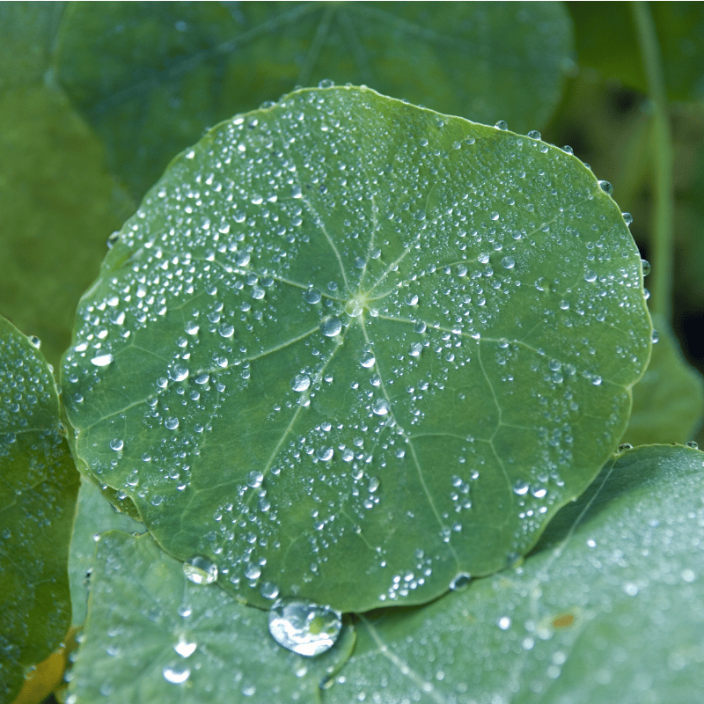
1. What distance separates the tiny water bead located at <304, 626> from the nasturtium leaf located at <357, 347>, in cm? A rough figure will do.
3cm
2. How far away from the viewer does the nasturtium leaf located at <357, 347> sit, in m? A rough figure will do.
0.11m
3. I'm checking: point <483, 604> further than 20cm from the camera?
no
